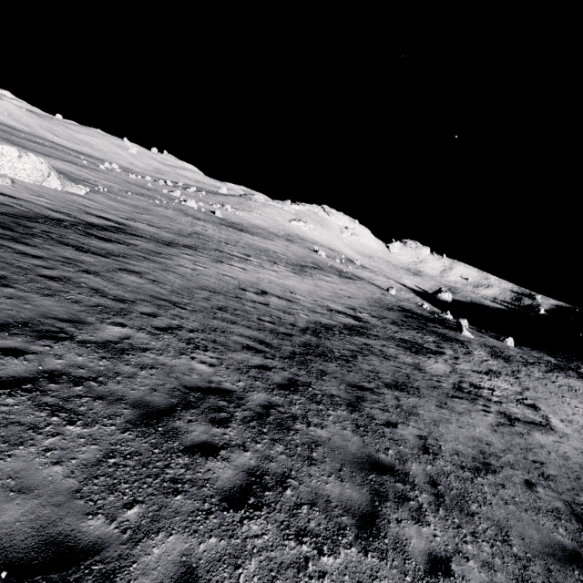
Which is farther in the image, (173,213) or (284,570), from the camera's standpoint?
(173,213)

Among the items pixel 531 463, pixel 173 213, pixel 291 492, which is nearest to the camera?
pixel 291 492

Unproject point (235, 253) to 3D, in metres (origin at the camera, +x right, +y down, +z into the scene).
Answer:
(-5.53, -3.73, 28.75)

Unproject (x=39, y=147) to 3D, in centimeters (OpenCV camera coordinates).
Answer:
(-4361, -2500, 5047)

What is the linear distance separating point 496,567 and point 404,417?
4.49m

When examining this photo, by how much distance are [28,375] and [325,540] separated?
556 cm

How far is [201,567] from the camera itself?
3.29m

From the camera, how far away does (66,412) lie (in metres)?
4.64

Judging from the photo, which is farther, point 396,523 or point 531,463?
point 531,463

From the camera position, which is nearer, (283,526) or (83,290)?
(283,526)

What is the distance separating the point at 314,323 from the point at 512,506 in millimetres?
10814

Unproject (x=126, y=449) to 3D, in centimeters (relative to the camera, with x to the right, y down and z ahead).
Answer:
(-250, 239, 440)

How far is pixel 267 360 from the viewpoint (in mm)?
9680

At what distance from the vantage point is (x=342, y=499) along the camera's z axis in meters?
5.09

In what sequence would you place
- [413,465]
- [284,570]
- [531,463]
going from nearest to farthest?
1. [284,570]
2. [413,465]
3. [531,463]

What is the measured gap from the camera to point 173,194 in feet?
218

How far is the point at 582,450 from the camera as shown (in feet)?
43.7

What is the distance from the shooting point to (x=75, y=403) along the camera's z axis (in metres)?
4.89

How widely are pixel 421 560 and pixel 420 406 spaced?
6919 millimetres

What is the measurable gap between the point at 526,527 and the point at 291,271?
26.9m

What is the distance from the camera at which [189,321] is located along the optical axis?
10.3 m

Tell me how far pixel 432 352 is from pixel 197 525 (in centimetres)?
2097

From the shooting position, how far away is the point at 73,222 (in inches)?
683
